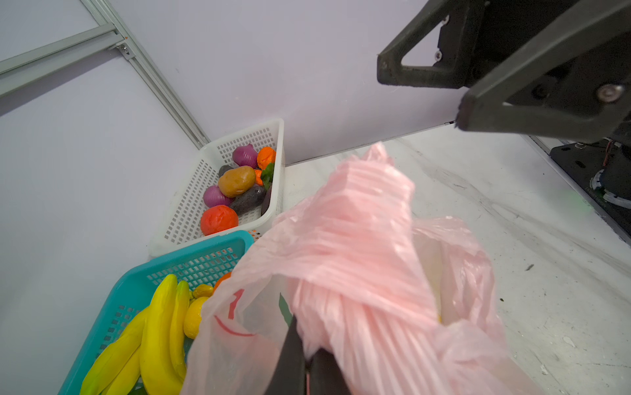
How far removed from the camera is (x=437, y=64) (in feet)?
0.514

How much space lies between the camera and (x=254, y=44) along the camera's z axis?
0.484m

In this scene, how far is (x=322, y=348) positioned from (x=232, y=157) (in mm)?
582

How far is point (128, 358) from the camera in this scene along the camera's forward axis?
1.020 feet

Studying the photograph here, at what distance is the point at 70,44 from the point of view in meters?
0.371

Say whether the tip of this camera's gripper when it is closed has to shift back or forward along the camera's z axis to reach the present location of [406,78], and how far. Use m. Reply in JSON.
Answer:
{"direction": "forward", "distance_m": 0.044}

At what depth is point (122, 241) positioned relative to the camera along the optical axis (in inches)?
16.63

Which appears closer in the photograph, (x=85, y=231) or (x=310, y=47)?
(x=85, y=231)

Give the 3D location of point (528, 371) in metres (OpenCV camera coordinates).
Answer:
(0.227, 0.171, 0.229)

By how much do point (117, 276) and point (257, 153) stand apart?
0.398 meters

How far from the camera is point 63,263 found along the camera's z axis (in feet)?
1.118

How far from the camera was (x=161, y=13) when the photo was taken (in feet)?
1.487

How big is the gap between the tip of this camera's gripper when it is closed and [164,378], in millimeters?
330

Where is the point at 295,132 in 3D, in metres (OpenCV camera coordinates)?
(-0.042, -0.164, 0.627)

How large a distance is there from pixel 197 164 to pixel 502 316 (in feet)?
2.172

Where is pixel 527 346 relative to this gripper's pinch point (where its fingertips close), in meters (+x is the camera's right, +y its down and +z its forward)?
(0.237, 0.103, 0.146)

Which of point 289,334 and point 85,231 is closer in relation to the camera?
point 289,334

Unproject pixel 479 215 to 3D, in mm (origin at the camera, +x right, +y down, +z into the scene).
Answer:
(267, 30, 349)

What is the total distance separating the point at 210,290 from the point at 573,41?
0.448 metres

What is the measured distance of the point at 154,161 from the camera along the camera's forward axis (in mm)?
514

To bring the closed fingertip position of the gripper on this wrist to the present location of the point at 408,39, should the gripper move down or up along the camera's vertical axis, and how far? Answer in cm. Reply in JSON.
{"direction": "up", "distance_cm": 13.2}

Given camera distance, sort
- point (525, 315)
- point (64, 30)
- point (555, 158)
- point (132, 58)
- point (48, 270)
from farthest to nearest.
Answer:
point (132, 58)
point (64, 30)
point (555, 158)
point (48, 270)
point (525, 315)

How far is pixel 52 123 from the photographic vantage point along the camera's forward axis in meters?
0.355

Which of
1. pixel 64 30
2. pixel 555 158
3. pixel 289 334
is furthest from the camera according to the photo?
pixel 64 30

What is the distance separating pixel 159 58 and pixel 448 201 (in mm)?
674

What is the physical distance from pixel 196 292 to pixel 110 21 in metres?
0.533

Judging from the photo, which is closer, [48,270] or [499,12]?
[499,12]
